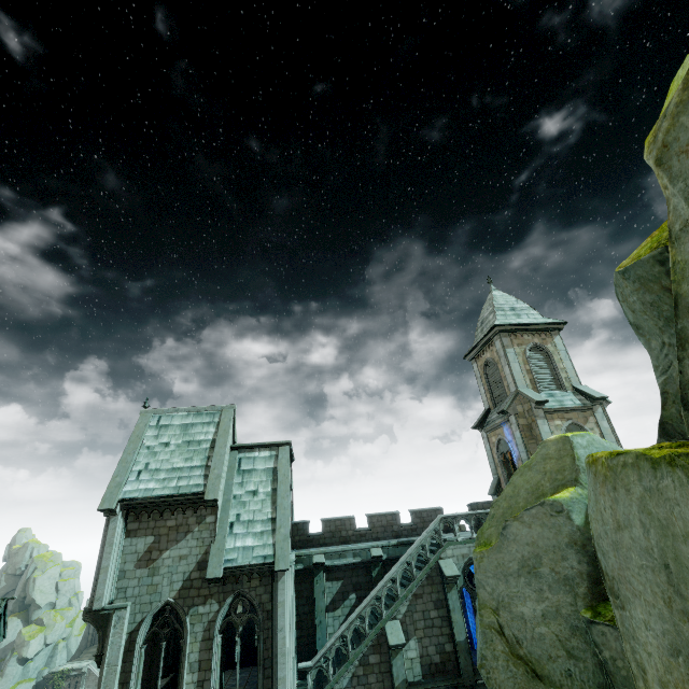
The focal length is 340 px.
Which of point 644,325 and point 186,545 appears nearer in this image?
point 644,325

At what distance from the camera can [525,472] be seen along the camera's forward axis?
9797mm

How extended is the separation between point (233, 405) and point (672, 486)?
2166cm

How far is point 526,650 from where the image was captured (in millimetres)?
7328

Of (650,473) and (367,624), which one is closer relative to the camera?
(650,473)

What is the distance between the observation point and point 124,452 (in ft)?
61.5

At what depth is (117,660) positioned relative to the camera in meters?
14.3

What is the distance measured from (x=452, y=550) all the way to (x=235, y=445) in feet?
44.1

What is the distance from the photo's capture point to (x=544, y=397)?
21938 mm

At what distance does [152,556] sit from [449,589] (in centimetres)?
1443

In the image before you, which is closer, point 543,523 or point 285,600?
point 543,523

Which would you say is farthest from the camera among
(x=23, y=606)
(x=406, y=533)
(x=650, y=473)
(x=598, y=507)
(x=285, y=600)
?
(x=23, y=606)

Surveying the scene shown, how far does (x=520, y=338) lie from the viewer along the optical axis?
2539cm

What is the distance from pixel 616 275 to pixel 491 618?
853cm

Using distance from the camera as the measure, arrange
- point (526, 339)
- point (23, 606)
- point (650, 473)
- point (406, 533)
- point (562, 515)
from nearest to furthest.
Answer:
point (650, 473) < point (562, 515) < point (406, 533) < point (526, 339) < point (23, 606)

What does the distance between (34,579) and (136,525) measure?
227 feet

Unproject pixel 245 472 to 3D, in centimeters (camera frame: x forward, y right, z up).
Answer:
(1992, -570, -738)

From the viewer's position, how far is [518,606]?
777cm

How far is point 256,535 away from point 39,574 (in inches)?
2873

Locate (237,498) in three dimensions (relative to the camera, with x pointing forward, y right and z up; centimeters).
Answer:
(1867, -581, -837)

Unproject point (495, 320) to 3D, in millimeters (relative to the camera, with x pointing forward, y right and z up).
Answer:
(26094, 11457, 1835)

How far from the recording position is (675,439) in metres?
3.39

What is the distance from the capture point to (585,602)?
680cm
